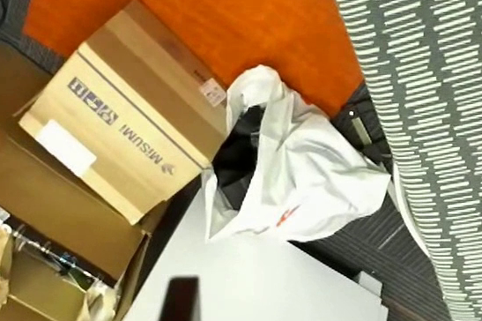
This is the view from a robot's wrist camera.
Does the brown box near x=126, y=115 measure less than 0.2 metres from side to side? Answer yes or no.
No
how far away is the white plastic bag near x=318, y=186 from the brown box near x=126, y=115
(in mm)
Roughly 377 millimetres
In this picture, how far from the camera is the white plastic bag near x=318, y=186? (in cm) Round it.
Roughly 122 centimetres
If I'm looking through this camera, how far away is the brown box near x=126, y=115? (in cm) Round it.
Roughly 111 centimetres
